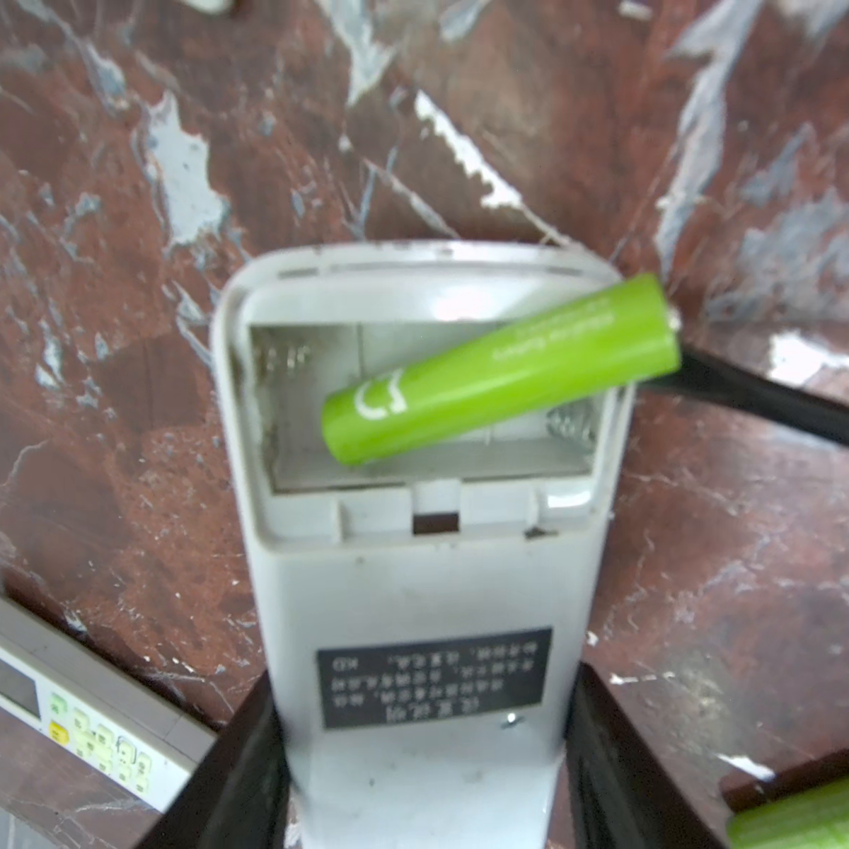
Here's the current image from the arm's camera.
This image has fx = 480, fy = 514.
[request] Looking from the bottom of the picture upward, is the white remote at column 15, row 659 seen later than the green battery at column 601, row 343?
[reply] No.
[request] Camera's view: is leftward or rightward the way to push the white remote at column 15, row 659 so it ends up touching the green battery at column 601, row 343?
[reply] Rightward.
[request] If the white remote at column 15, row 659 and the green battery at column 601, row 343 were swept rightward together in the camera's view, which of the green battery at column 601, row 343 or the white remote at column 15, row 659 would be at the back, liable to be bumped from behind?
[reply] The white remote.
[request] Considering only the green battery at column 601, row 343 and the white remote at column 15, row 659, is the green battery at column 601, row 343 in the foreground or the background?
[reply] The foreground.
